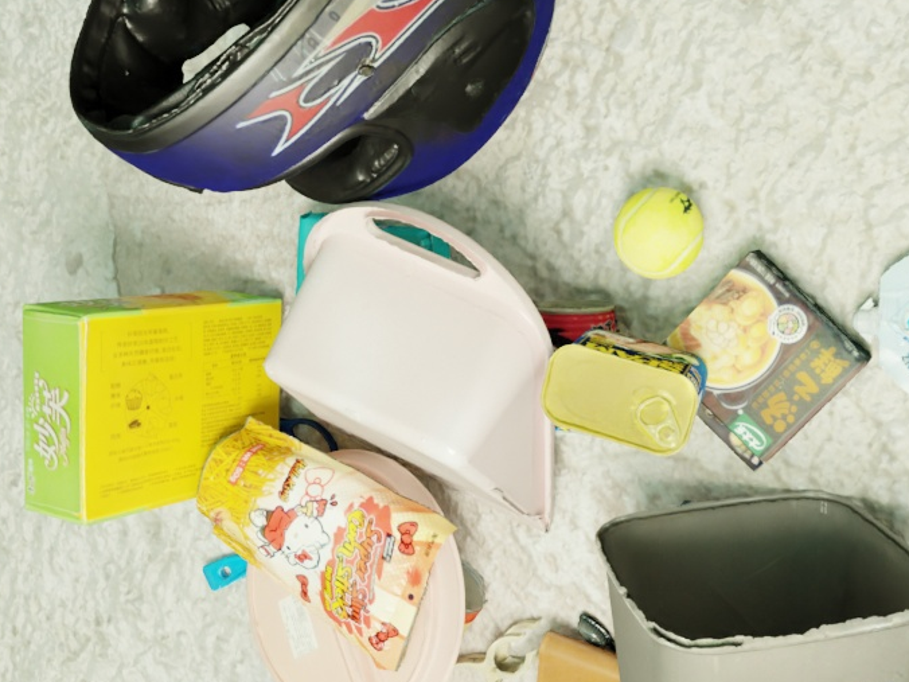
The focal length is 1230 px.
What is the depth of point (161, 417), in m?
0.935
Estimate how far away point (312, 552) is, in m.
0.913
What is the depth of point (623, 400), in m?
0.808
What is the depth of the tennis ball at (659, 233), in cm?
88.0
